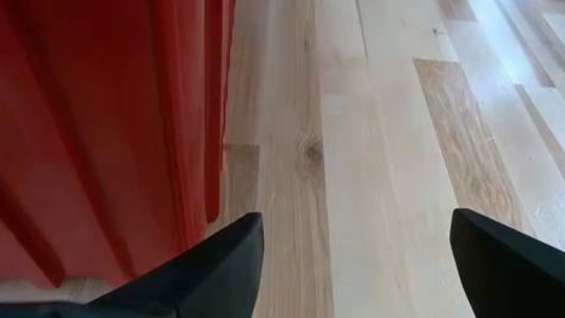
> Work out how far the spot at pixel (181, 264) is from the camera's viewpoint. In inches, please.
2.9
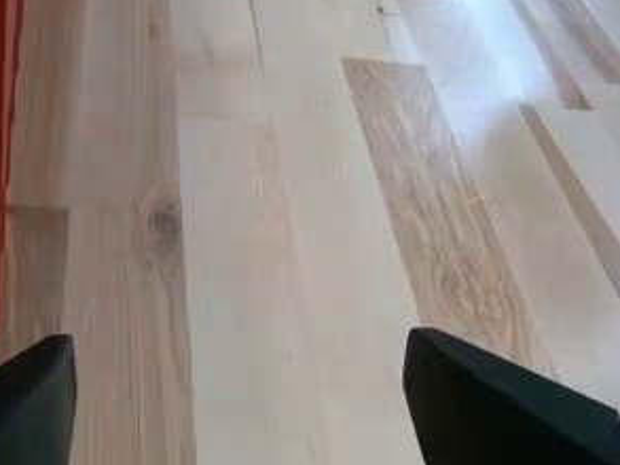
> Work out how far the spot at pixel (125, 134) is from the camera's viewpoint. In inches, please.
11.2
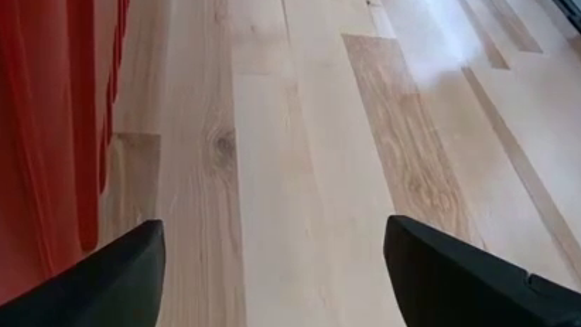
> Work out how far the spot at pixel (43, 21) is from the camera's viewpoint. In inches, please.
3.4
